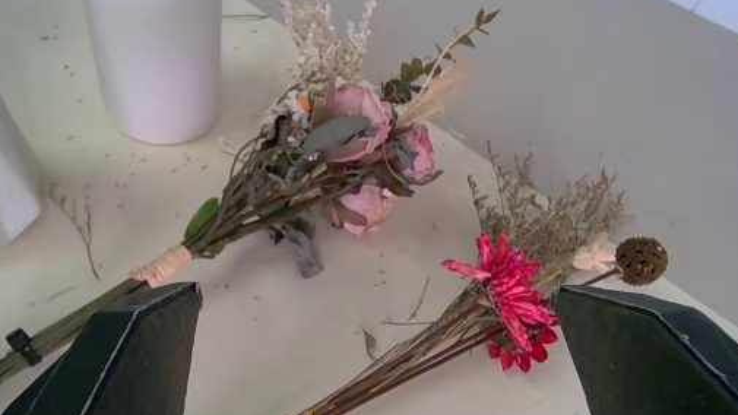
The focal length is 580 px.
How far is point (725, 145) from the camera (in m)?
0.478
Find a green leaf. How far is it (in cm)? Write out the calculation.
Position in the image: (208, 212)
Edge pixels: (186, 240), (216, 198)
Size in the image = √((216 − 186)² + (240 − 198)²) = 52 px
True size ≈ 2.6 cm
Depth = focal length × true size / size in the image = 580 × 2.6 / 52 = 29.0 cm
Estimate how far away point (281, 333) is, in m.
0.296
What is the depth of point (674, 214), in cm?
40.8
